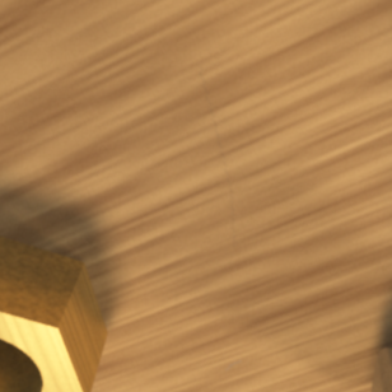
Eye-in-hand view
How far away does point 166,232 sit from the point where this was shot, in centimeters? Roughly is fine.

8 centimeters

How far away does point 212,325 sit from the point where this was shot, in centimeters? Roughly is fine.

9 centimeters

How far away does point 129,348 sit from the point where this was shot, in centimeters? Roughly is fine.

9 centimeters

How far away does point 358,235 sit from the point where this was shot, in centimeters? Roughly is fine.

8 centimeters

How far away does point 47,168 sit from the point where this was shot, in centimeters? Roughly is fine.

8 centimeters

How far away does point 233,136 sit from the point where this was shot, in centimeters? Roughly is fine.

7 centimeters

